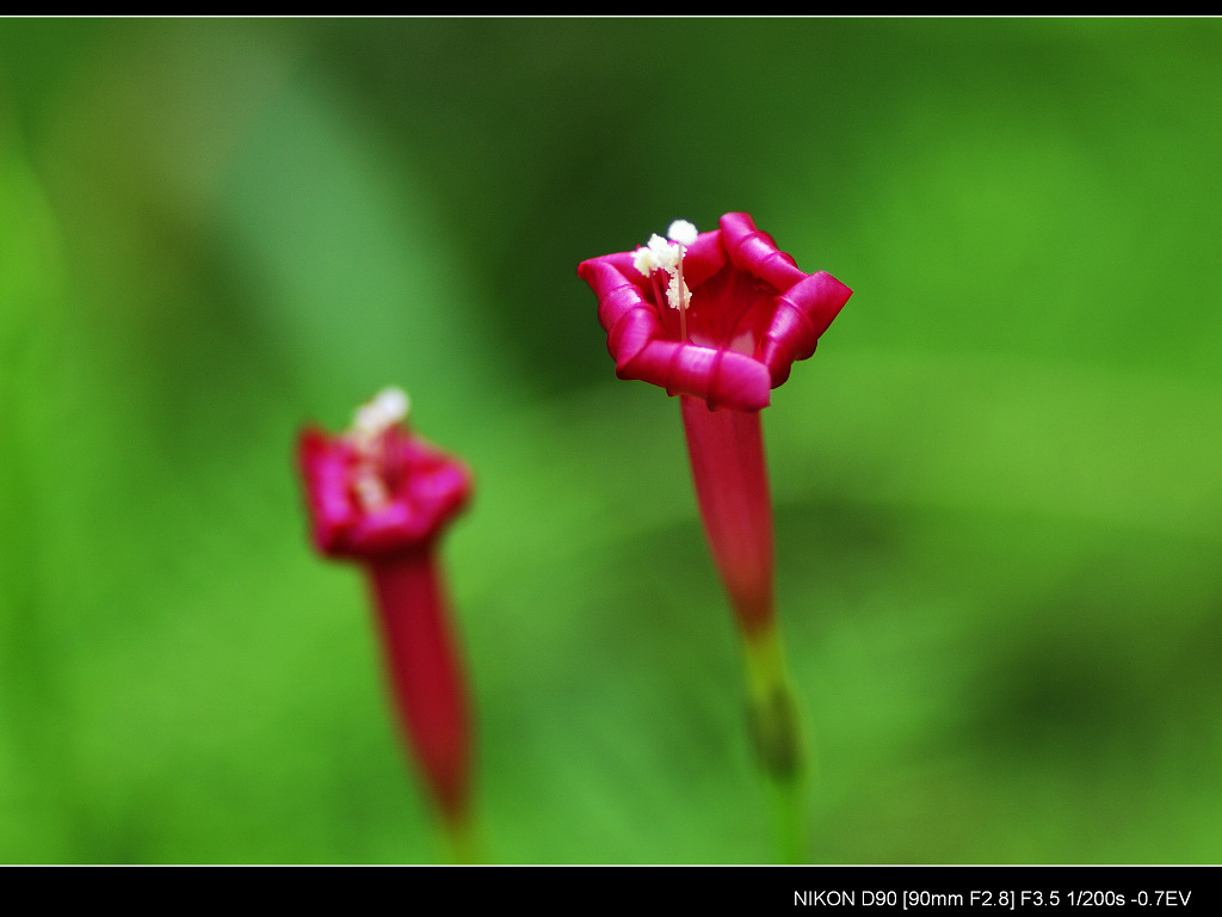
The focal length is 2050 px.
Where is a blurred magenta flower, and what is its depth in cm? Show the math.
Pixel: (397, 554)
Edge pixels: (360, 407), (463, 829)
Apparent size = sqrt((463 - 360)^2 + (829 - 407)^2) = 434 px
Physical size ≈ 3.1 cm
Depth = focal length * physical size / apparent size = 2050 * 3.1 / 434 = 14.6 cm
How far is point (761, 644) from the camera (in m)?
0.133
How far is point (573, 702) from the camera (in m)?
0.185
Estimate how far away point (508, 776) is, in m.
0.180
